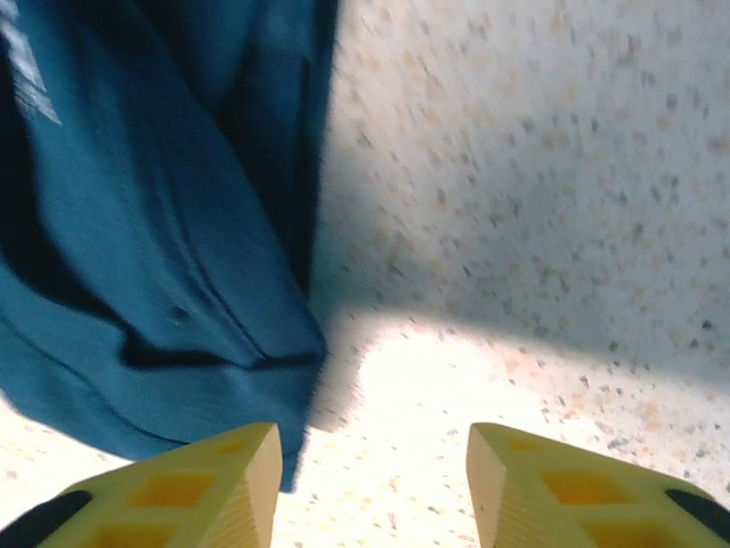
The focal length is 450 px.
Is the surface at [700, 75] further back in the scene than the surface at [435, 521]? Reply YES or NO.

NO

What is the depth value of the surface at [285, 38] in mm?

111

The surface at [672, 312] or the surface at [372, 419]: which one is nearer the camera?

surface at [672, 312]

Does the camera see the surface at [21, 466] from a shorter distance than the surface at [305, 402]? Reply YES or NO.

NO

